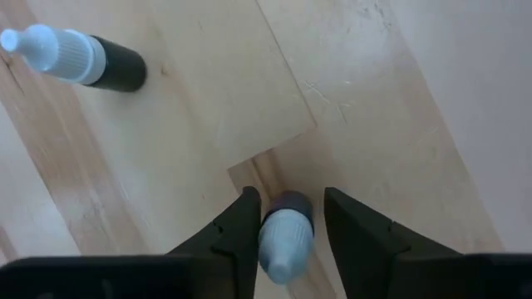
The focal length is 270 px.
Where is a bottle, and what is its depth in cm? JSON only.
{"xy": [67, 54], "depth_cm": 8.3}
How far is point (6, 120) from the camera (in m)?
0.135
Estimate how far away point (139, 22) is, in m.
0.118
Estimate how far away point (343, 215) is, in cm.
8.4
